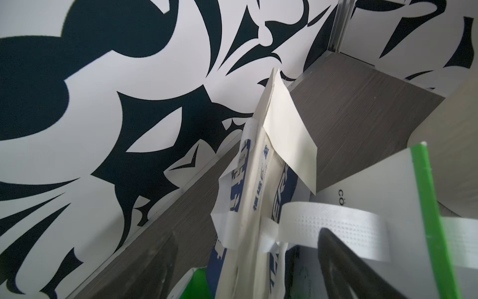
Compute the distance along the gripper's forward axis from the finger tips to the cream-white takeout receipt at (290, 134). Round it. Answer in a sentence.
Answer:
Moving straight along its axis, the tool tip reaches the level of the cream-white takeout receipt at (290, 134) after 10 centimetres.
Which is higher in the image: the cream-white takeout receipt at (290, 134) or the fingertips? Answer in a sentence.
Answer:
The cream-white takeout receipt at (290, 134) is higher in the image.
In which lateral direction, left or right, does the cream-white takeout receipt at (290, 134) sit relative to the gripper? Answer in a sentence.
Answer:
In this image, the cream-white takeout receipt at (290, 134) sits on the gripper's right.
